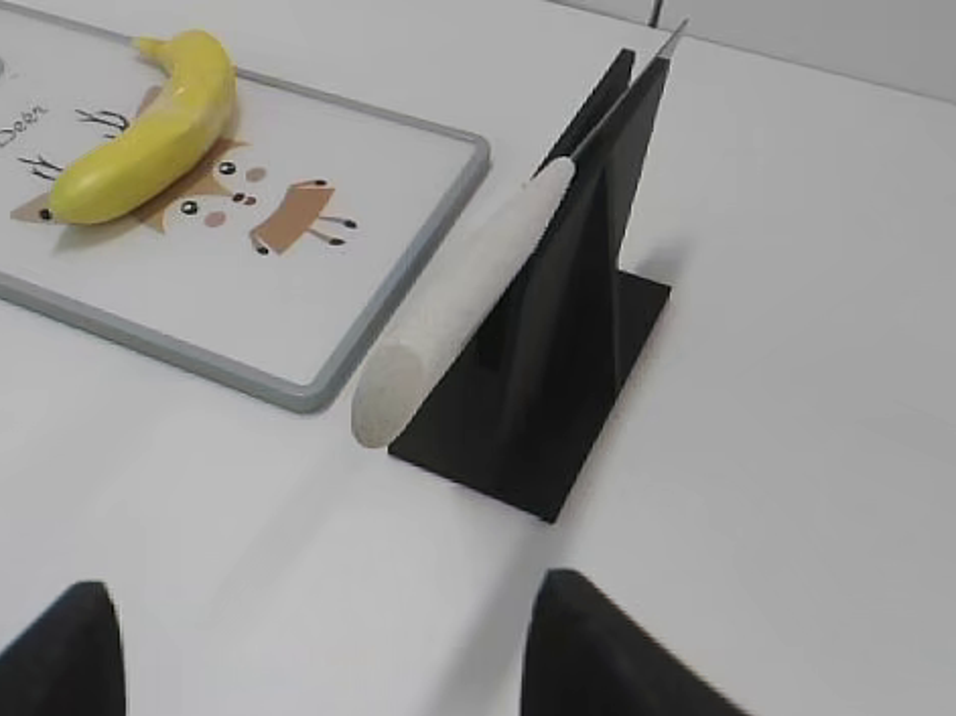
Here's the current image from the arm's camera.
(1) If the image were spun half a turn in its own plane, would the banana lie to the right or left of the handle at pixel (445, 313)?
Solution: Right.
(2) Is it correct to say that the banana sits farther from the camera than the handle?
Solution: Yes.
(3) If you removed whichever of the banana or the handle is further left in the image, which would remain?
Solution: The handle.
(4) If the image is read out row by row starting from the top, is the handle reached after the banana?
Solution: Yes.
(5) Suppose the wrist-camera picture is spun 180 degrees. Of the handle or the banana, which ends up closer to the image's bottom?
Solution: The banana.
